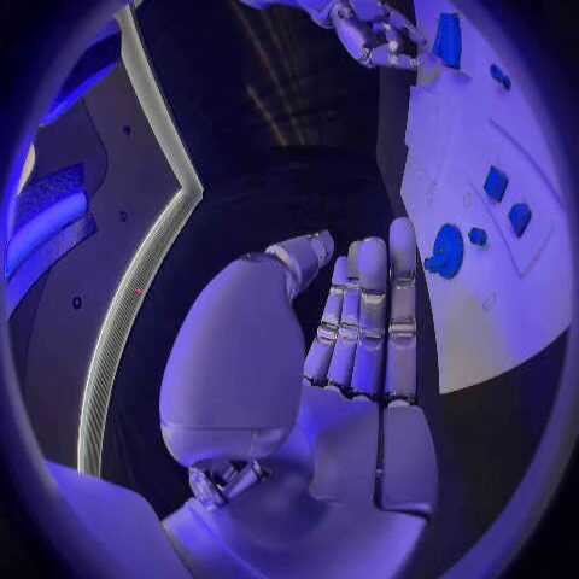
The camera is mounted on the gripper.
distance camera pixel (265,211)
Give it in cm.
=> about 109.3 cm
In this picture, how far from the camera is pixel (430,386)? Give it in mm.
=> about 197 mm
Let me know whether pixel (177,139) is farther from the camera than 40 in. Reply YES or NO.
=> YES
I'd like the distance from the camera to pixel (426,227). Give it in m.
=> about 0.231 m
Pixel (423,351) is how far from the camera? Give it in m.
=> about 0.237 m
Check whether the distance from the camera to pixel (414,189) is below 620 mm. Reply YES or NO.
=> YES
